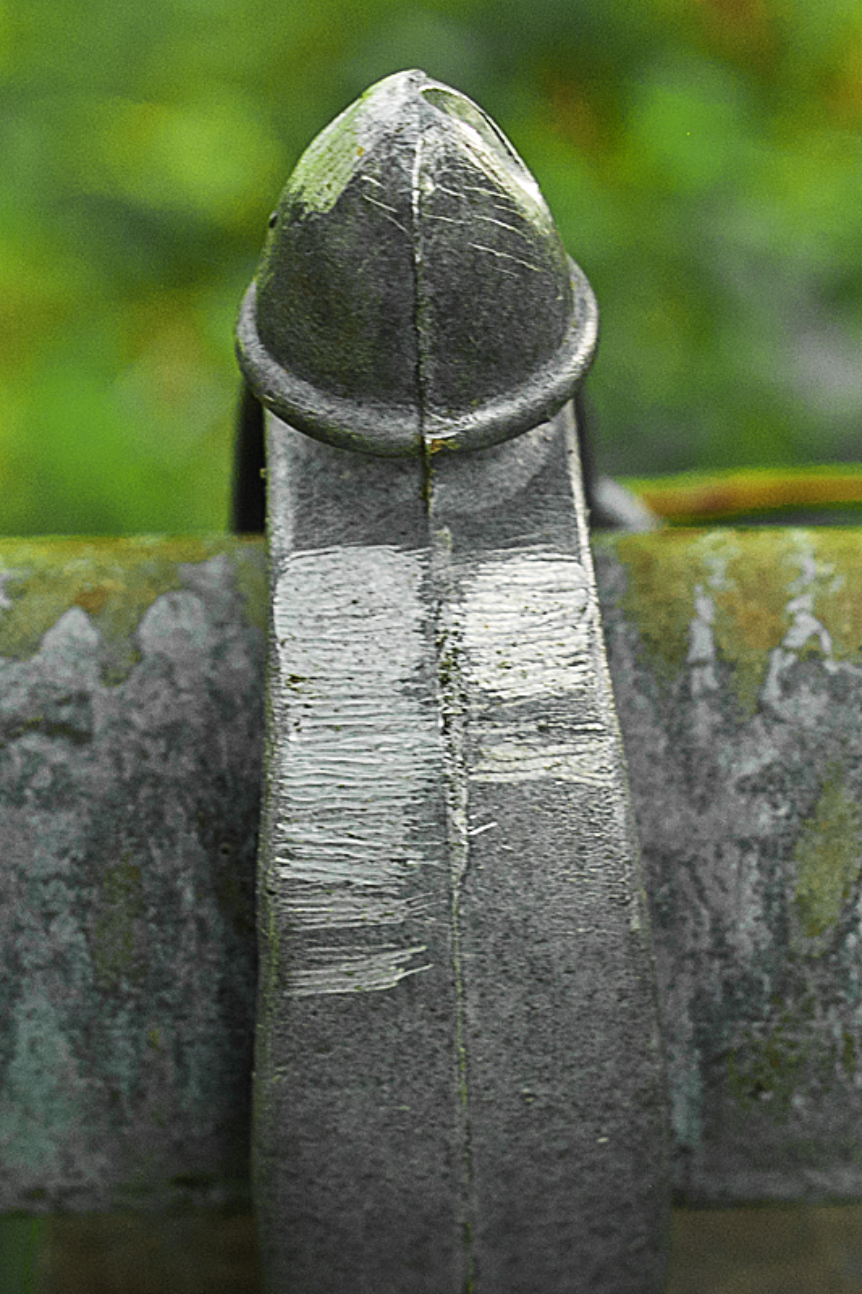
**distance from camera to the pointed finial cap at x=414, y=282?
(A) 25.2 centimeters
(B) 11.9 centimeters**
B

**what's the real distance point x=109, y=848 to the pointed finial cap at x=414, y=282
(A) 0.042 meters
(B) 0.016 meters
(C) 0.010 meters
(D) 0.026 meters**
A

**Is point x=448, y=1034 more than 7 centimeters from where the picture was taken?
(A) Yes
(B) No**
A

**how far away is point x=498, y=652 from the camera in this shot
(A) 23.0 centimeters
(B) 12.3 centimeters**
B

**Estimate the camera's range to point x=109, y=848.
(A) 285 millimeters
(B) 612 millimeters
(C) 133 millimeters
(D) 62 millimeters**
C

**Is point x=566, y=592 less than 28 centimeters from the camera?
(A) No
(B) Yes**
B

